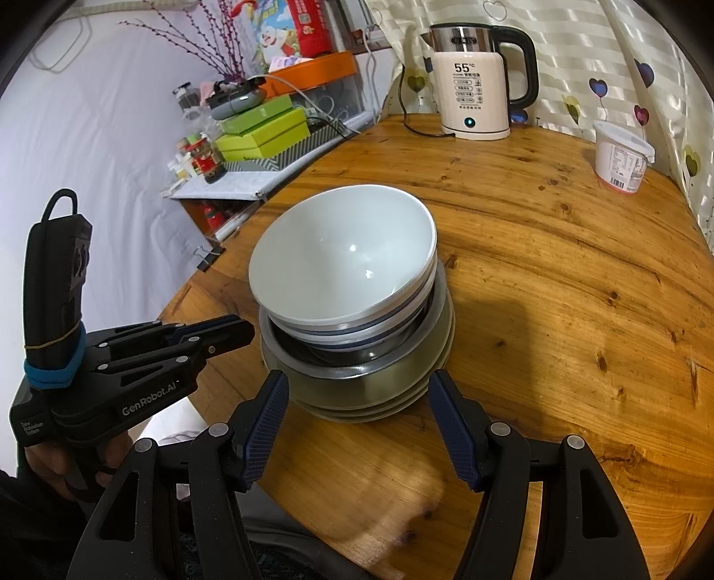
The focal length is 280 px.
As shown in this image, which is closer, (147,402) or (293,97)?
(147,402)

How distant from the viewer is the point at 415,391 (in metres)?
0.165

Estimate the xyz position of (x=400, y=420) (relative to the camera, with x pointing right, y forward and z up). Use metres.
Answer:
(0.031, 0.179, -0.083)

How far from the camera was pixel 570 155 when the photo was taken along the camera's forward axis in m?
0.329

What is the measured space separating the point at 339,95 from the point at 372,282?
2.343 ft

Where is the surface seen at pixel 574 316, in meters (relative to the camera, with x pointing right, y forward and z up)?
(0.187, 0.181, -0.011)

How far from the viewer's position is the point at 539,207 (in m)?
0.268

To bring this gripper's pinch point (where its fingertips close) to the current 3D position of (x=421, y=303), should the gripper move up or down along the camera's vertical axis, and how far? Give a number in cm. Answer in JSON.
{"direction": "up", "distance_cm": 3.6}

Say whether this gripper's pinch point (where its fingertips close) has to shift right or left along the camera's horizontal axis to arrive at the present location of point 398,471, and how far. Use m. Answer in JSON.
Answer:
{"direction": "right", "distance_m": 0.027}

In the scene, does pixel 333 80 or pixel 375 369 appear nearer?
pixel 375 369

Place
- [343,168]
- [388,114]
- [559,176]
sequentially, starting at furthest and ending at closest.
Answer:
1. [388,114]
2. [343,168]
3. [559,176]

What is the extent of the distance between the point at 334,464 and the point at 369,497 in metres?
0.035

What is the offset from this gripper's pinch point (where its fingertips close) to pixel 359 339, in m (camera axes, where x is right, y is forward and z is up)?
(0.001, 0.006, 0.018)

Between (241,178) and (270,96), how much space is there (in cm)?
28.1

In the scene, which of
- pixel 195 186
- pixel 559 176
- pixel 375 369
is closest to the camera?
pixel 375 369

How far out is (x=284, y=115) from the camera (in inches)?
20.15

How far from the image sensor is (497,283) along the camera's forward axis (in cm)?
22.4

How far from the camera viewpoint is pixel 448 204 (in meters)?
0.309

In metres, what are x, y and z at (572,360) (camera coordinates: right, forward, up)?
(0.168, 0.162, -0.045)

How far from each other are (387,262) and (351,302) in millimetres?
38

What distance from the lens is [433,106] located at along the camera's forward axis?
571mm

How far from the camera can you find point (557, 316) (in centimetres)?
18.7

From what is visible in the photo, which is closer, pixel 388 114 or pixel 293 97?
pixel 293 97

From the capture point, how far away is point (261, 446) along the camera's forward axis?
77 mm

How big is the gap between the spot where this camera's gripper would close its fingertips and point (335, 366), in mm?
26

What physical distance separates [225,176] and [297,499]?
792 mm

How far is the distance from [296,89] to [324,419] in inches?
28.32
